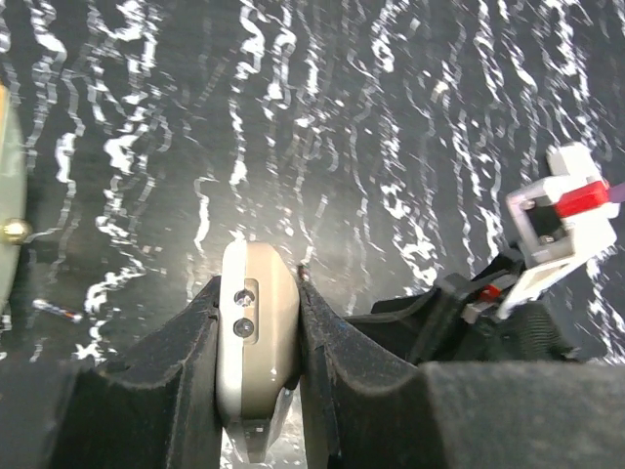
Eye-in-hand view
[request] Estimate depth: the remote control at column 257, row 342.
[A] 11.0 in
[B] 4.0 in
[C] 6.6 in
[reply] [B] 4.0 in
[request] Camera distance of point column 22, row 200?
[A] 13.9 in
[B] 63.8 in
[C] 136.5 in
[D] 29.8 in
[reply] [A] 13.9 in
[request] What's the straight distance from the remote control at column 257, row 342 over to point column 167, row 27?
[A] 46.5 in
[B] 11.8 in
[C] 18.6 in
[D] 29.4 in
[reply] [C] 18.6 in
